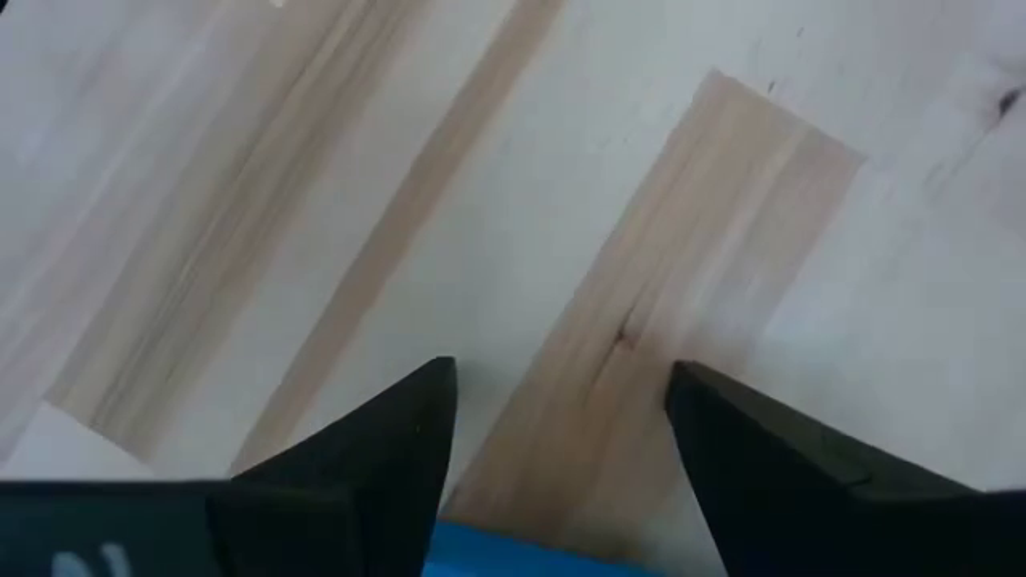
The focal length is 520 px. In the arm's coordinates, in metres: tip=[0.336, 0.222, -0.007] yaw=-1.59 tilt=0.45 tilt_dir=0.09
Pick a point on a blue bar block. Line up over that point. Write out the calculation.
Blue bar block: at (472, 553)
Spot straight below the gripper: (569, 381)
Gap right in the image: about -0.019 m
Gap up in the image: about -0.034 m
Image right, in the arm's axes = (cos(yaw), sin(yaw)) = (cos(-1.59), sin(-1.59)) = (-0.019, -1.000)
Image up, in the arm's axes = (-sin(yaw), cos(yaw)) = (1.000, -0.019)
Move = gap right * image right + gap up * image up = -0.019 * (-0.019, -1.000) + (-0.034) * (1.000, -0.019) = (-0.034, 0.020) m
Target = tip + move = (0.336, 0.222) + (-0.034, 0.020) = (0.302, 0.242) m
Length of the move = sqrt((-0.034)^2 + 0.020^2) = 0.039 m
Lined up before moving (within 0.02 m)? 0.039 >= 0.02, so no
